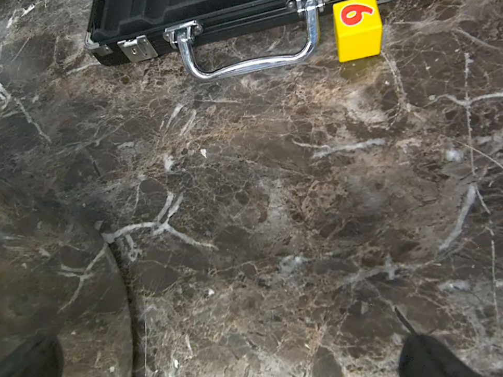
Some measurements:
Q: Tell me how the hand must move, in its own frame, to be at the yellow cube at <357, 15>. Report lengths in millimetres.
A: 85 mm to the right / 58 mm up / 181 mm forward
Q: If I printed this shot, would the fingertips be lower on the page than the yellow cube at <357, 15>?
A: yes
